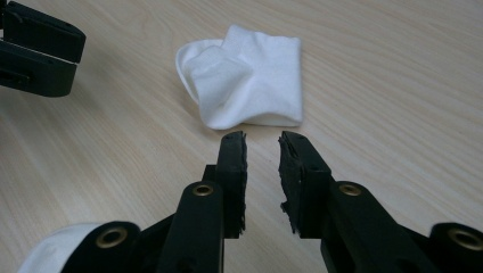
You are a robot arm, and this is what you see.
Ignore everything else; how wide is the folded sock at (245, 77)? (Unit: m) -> 0.087 m
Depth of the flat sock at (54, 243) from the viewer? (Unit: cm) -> 13.9 cm
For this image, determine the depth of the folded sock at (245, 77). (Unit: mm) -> 177 mm
